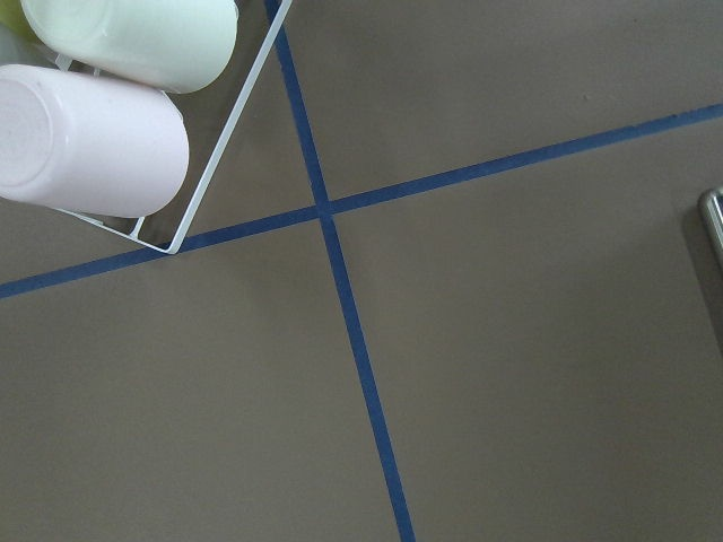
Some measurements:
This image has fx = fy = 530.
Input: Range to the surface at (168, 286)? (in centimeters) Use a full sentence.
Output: Seen from the camera, the surface at (168, 286) lies at a depth of 37.7 cm.
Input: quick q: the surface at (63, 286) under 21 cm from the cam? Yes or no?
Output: no
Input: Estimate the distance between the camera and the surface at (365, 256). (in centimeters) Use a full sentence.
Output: Seen from the camera, the surface at (365, 256) lies at a depth of 37.8 cm.
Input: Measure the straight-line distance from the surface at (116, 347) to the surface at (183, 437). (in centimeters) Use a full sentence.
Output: A string stretched from the surface at (116, 347) to the surface at (183, 437) would measure 8.0 cm.
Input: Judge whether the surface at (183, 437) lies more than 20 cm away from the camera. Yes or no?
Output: yes
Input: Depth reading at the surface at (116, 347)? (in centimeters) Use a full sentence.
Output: The range from the camera to the surface at (116, 347) is 37.4 cm.
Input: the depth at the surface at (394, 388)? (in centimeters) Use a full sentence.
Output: The camera is separated from the surface at (394, 388) by 37.2 cm.
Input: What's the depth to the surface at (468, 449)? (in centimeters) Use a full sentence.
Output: Along the camera's viewing axis, the surface at (468, 449) is 36.9 cm out.
